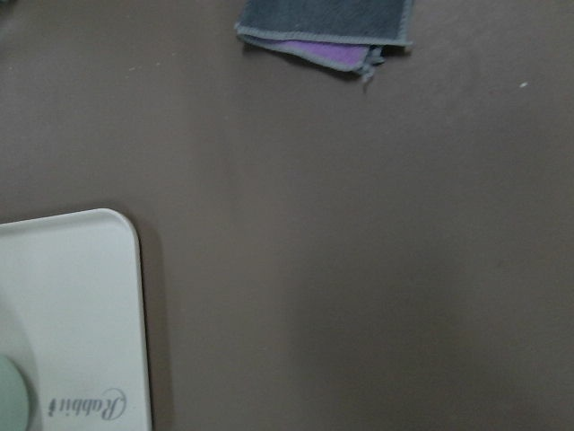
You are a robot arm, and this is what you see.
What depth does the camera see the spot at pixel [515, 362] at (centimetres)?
26.8 centimetres
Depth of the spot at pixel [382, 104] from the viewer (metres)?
0.301 metres
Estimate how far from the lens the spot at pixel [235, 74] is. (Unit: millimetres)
338 millimetres
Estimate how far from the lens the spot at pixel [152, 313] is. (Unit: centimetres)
36.0 centimetres
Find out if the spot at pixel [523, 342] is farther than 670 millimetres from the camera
No
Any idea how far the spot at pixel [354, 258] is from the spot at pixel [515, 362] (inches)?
4.8 inches
